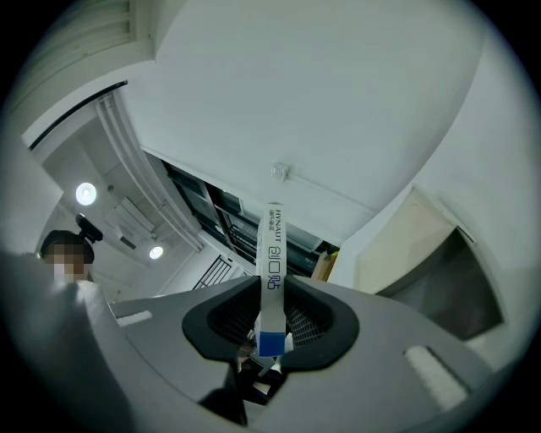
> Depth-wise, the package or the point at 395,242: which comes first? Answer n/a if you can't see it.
the package
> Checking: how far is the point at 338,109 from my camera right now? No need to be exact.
~0.35 m
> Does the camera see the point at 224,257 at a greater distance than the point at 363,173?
yes
